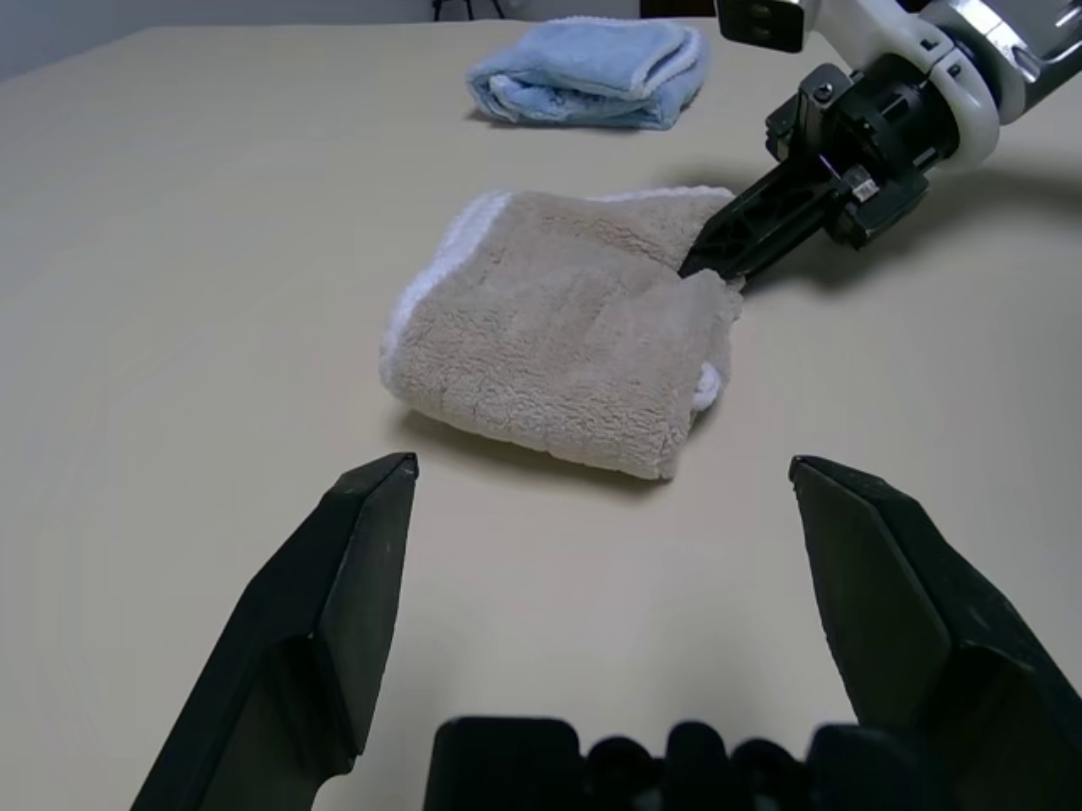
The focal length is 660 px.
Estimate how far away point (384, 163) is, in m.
0.489
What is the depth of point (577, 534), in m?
0.224
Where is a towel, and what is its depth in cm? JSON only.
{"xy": [550, 333], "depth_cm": 25.3}
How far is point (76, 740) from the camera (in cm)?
19.5
